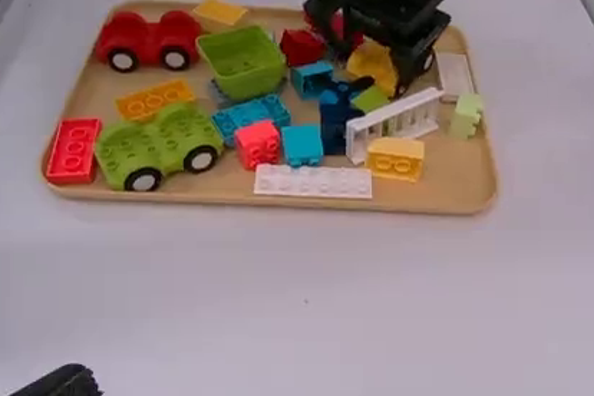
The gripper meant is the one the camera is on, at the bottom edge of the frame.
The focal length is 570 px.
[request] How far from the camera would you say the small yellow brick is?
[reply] Approx. 47.5 centimetres
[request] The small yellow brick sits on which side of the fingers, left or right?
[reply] Right
